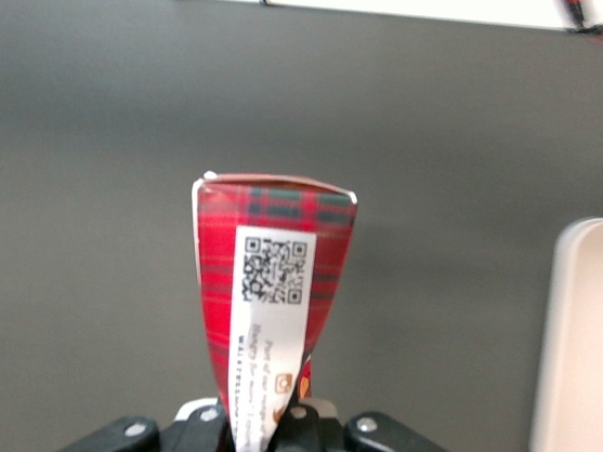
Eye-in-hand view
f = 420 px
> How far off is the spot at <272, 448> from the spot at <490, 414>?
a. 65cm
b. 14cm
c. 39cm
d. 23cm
c.
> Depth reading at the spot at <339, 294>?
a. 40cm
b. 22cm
a.
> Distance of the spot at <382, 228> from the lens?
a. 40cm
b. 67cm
a.
